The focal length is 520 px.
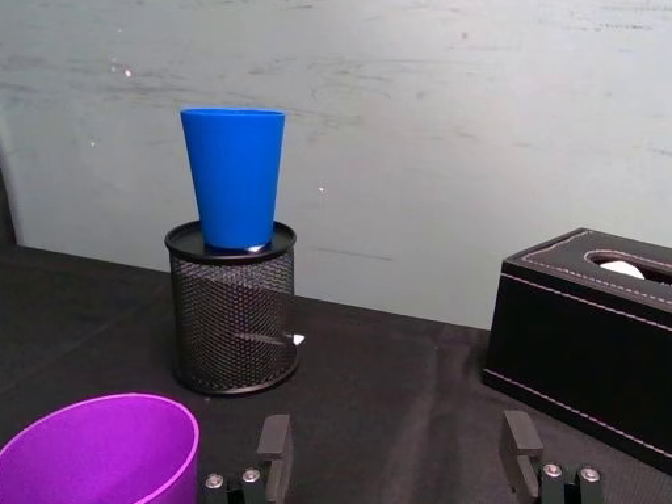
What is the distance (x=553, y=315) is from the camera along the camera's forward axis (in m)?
0.317

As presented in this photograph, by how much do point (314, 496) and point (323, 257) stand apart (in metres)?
0.543

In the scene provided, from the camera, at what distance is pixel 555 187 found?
25.10 inches

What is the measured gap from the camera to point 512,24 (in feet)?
1.969

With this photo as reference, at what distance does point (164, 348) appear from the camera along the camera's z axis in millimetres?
396

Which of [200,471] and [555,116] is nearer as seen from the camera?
[200,471]

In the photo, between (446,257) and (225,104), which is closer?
(446,257)

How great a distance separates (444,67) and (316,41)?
0.174 m

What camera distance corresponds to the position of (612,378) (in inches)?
11.73

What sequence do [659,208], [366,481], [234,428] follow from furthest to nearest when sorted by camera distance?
[659,208] → [234,428] → [366,481]

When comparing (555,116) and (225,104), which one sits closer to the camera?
(555,116)

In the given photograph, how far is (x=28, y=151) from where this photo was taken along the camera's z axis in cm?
94.1

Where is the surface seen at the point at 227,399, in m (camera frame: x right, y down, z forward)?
(-0.071, 0.097, 0.340)

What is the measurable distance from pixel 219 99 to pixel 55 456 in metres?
0.656

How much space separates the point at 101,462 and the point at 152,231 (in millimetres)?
734

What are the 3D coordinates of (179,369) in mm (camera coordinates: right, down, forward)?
(-108, 81, 360)

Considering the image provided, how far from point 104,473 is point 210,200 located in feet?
0.543

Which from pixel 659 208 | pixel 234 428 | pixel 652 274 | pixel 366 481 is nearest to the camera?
pixel 366 481

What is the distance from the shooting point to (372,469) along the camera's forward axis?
0.282m

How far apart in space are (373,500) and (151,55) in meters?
0.738

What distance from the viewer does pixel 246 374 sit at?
0.341 metres

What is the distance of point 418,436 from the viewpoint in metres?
0.310

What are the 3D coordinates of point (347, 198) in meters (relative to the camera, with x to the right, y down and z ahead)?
(0.017, -0.076, 0.746)
